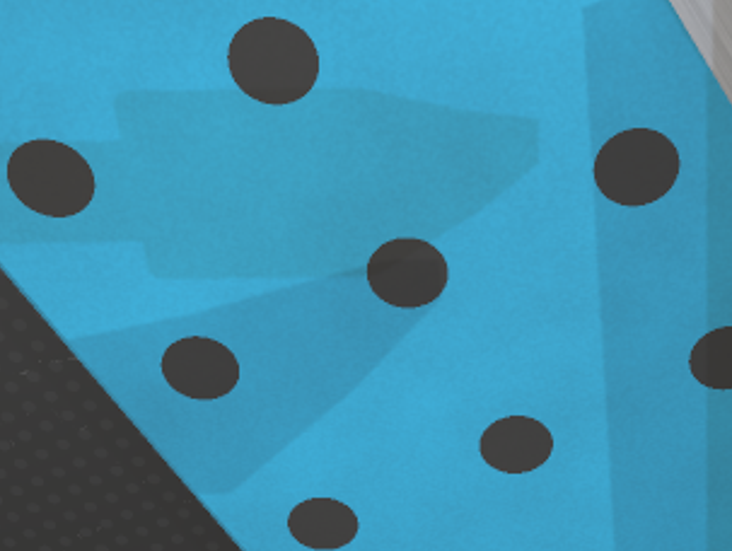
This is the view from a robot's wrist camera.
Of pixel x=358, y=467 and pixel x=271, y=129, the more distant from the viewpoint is pixel x=358, y=467.
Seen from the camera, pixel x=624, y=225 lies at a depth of 0.16 meters.
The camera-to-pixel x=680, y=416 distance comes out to 0.17 meters.
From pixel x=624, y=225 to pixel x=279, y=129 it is 0.05 meters.
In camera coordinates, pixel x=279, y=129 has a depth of 0.15 meters.
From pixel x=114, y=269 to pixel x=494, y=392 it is 0.06 meters.
